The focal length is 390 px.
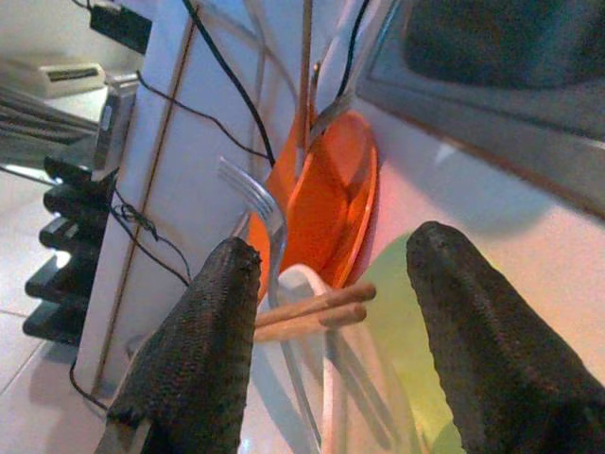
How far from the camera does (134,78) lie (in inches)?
17.74

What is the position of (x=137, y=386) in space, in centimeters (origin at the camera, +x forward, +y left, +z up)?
(5.9, 2.6, -2.4)

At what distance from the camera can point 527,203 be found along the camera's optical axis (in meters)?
0.149

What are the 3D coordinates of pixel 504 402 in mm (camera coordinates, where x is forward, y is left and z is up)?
(62, -32, -28)

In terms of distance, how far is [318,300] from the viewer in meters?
0.125

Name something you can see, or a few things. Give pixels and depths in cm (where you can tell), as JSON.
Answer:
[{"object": "chopsticks", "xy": [312, 309], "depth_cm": 12.7}, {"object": "fork", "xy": [253, 198]}]

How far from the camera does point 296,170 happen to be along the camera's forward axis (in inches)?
13.88

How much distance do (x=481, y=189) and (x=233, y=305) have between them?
146mm

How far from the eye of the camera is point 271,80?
467mm

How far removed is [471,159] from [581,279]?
0.092 m

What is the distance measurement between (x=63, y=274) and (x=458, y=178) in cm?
66.2

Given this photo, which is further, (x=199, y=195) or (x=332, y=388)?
(x=199, y=195)

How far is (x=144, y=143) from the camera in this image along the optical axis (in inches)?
18.60

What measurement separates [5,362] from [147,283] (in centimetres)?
33.6

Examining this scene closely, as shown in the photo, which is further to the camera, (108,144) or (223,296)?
(108,144)

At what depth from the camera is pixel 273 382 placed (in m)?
0.202

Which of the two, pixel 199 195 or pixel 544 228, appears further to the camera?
pixel 199 195

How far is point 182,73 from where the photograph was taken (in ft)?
1.470
